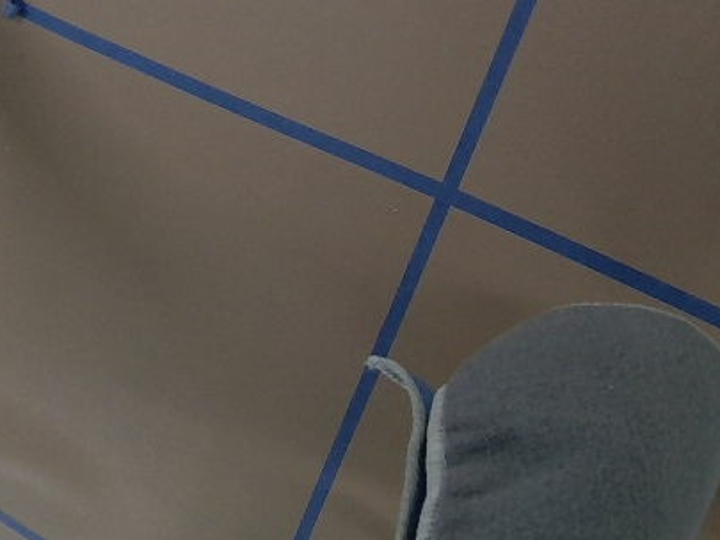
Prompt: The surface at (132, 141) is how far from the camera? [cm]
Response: 55.2 cm

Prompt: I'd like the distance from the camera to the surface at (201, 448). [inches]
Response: 22.9 in

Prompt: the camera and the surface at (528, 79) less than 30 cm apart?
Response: No

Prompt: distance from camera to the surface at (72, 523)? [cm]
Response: 64.1 cm

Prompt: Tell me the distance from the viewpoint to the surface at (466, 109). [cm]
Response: 47.0 cm

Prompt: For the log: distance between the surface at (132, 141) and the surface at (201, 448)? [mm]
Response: 220 mm

